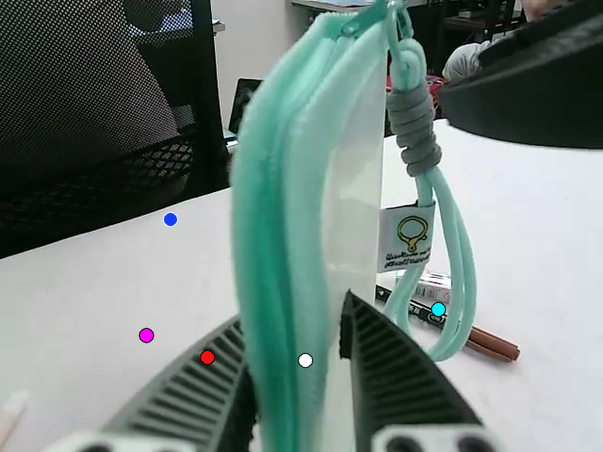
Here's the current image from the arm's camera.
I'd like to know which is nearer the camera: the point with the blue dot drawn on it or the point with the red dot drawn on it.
Pretty sure it's the point with the red dot drawn on it.
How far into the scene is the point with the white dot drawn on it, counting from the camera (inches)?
The point with the white dot drawn on it sits about 4.1 inches away.
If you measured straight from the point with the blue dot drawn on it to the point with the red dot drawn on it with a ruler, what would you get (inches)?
Best guess: 13.5 inches.
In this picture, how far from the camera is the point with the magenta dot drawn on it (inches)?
Depth: 12.1 inches.
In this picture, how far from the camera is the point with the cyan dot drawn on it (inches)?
It's about 12.6 inches away.
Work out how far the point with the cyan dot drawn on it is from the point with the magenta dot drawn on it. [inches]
They're about 8.5 inches apart.
